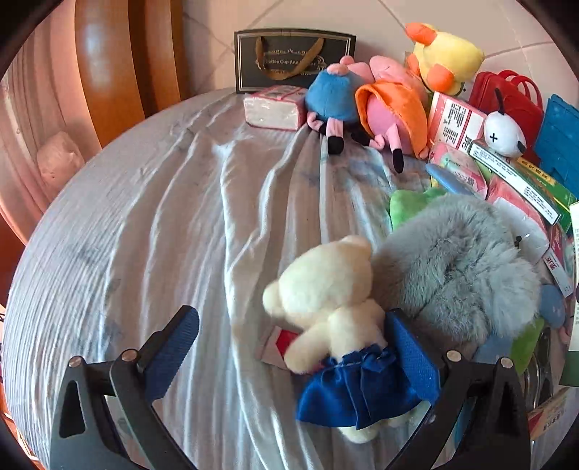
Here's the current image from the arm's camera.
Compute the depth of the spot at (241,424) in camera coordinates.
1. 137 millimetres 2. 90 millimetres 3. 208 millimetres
2. 90 millimetres
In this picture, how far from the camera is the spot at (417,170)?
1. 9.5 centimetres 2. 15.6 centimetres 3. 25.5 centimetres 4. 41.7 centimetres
3. 25.5 centimetres
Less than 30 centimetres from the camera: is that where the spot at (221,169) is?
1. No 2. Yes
2. Yes
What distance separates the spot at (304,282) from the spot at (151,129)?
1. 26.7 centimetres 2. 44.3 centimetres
2. 44.3 centimetres
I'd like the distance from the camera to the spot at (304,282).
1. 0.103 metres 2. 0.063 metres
1. 0.103 metres
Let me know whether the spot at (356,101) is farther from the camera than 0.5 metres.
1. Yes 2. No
2. No
